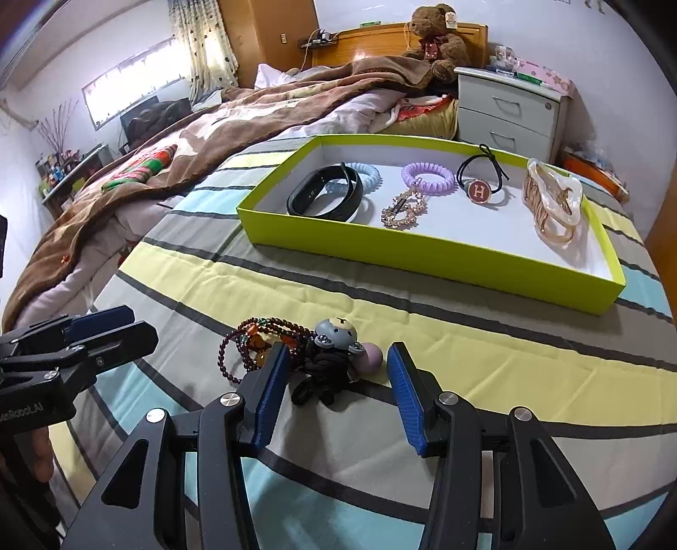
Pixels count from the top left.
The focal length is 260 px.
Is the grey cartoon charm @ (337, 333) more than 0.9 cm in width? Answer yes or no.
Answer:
yes
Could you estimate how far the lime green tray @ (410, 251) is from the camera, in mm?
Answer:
Roughly 141 mm from the viewpoint.
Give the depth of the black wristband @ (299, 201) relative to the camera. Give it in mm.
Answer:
The depth is 199 mm.
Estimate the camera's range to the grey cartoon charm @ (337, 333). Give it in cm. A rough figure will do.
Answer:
About 12 cm from the camera.
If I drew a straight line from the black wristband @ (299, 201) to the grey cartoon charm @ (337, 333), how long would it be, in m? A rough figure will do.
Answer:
Estimated: 0.12 m.
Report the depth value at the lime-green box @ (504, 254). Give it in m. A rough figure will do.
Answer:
0.11 m from the camera.
